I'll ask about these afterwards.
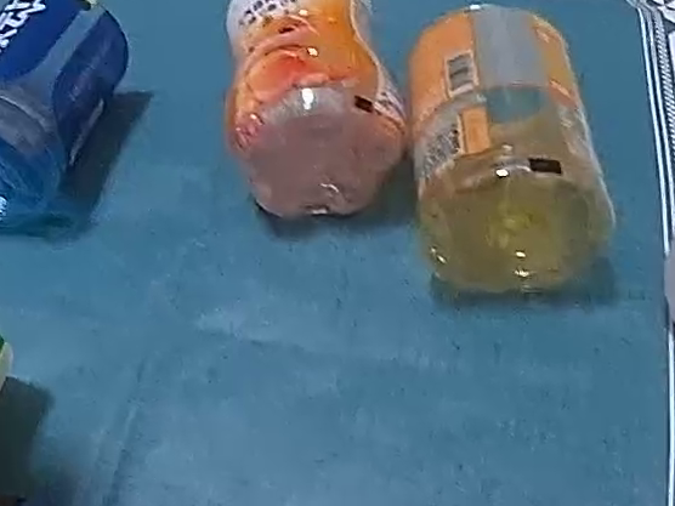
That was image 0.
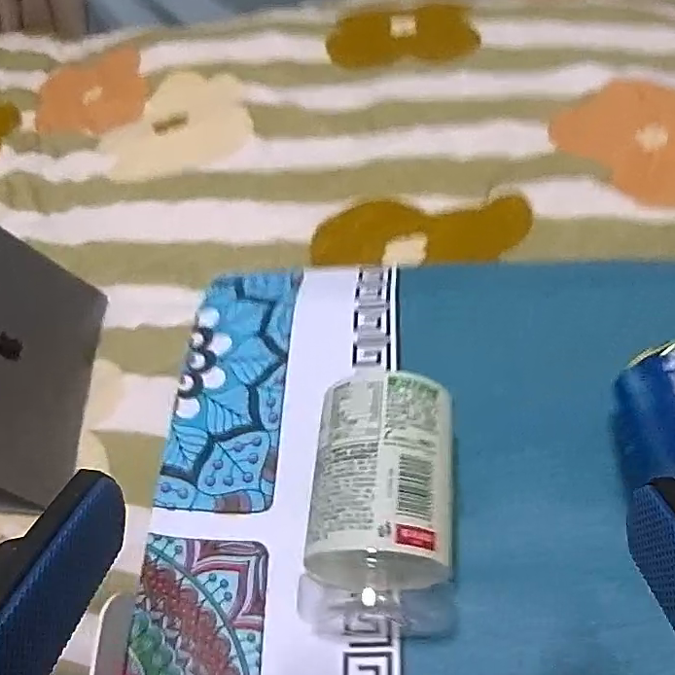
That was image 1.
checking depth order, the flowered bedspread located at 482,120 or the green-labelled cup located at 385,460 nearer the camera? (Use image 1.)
The green-labelled cup.
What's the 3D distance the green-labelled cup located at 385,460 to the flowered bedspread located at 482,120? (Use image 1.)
662 millimeters.
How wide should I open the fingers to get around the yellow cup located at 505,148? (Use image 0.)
54 millimeters.
